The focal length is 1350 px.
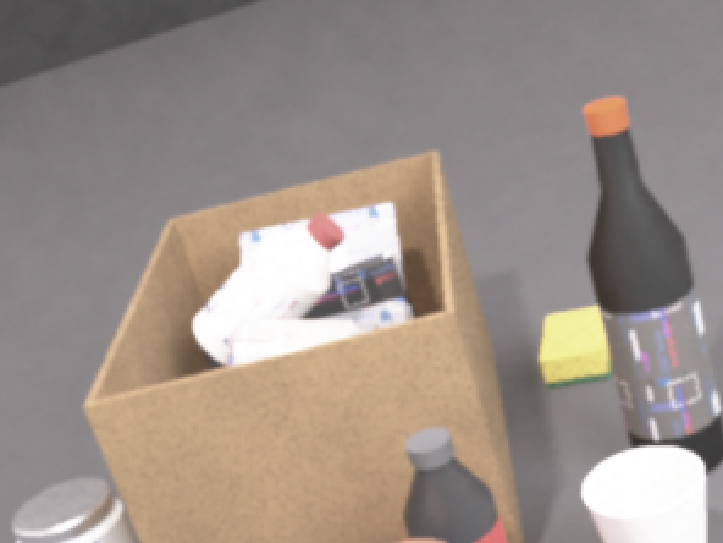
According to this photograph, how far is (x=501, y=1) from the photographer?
2.912 metres

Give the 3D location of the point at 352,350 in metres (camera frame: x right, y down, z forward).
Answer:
(-0.006, 0.054, 0.923)

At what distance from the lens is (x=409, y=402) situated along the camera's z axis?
0.936m

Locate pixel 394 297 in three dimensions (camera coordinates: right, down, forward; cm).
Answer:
(2.8, 2.2, 115.9)

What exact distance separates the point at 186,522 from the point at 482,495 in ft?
0.747

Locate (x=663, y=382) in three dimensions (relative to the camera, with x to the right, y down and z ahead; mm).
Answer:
(228, 84, 1007)

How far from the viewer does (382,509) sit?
96.8 cm

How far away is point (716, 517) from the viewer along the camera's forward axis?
0.982m

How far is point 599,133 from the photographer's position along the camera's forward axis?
37.90 inches

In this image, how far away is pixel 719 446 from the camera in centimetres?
104.2

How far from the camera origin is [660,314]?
0.986 m

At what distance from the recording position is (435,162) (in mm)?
1230

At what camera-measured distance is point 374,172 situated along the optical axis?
126.7 centimetres
